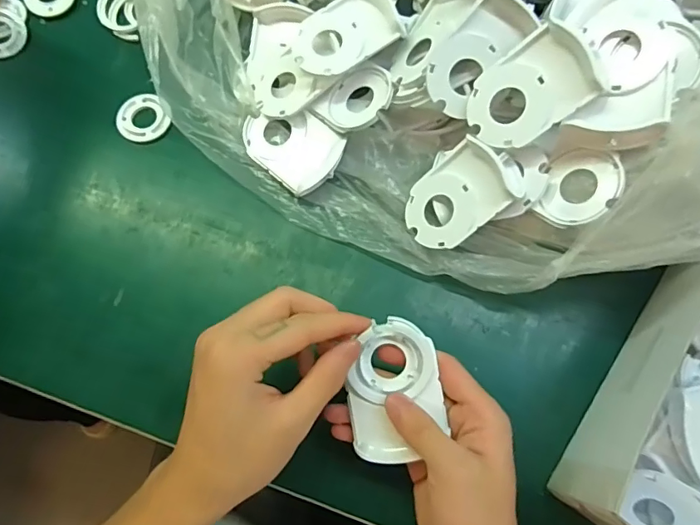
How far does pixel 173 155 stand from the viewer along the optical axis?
16.17 inches

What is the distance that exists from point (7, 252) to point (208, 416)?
0.253m

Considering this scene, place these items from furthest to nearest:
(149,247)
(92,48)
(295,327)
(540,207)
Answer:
(92,48)
(149,247)
(540,207)
(295,327)

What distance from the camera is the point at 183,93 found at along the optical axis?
405mm

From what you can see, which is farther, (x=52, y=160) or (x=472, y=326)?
(x=52, y=160)

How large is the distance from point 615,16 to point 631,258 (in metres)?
0.148

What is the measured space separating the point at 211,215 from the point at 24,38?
0.254m

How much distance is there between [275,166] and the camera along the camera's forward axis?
39.3 cm

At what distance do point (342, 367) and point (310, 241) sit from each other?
0.447 ft

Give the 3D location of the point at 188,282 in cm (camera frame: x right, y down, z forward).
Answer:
(-12.2, 1.5, 37.5)

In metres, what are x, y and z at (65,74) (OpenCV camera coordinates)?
(-0.256, -0.169, 0.446)

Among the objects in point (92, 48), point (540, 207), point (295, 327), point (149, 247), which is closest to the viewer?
point (295, 327)

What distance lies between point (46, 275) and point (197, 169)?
13.9 cm

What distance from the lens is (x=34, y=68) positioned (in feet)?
1.463

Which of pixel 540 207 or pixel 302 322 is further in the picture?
pixel 540 207

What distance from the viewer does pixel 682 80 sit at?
28.8 centimetres

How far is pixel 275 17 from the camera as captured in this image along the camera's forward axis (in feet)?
1.362

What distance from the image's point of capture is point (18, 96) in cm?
43.4

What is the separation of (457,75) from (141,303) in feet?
0.925

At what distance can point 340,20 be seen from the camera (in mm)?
373

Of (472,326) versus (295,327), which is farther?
(472,326)

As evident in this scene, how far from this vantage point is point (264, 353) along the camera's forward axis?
0.251 meters

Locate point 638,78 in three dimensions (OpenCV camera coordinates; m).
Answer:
(0.173, -0.110, 0.296)
